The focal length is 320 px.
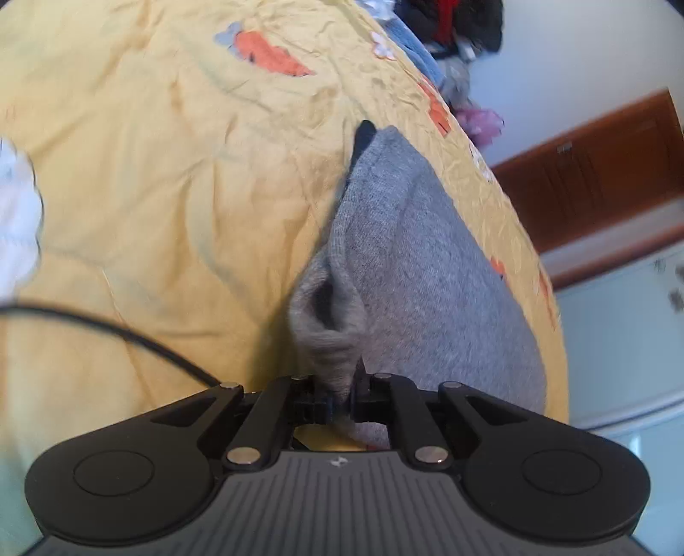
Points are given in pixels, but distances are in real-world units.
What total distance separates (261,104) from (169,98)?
0.064m

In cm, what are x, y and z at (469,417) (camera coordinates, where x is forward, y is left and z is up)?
(7.1, -3.3, -3.4)

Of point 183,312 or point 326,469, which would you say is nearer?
point 326,469

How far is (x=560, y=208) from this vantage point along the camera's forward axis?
82.07 inches

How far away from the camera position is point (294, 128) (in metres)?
0.191

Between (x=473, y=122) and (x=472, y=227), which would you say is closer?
(x=472, y=227)

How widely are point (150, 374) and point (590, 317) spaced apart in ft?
5.285

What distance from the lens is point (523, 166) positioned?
6.629 feet

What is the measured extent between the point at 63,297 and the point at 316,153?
0.171 meters

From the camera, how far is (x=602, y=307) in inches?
43.48

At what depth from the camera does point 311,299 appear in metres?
0.136

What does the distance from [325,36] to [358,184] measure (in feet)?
0.759

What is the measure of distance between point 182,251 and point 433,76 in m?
0.874

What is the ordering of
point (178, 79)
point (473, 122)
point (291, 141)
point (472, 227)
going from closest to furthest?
point (178, 79)
point (291, 141)
point (472, 227)
point (473, 122)

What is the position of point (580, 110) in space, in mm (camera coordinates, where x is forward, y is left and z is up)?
(1553, -1767, 1265)

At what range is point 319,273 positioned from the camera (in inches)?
5.71

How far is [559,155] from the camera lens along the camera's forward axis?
1829mm

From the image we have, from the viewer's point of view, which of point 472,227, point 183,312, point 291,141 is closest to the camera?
point 183,312

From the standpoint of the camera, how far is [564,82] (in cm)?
148.1

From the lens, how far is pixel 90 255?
91mm

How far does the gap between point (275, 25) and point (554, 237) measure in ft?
9.209

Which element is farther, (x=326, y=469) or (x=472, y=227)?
(x=472, y=227)

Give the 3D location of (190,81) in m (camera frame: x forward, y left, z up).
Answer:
(0.141, 0.084, 0.116)
